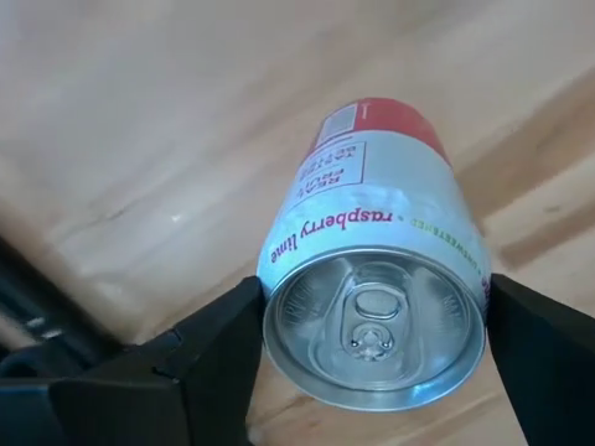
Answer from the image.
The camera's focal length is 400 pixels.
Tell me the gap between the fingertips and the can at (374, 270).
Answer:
0.6 in
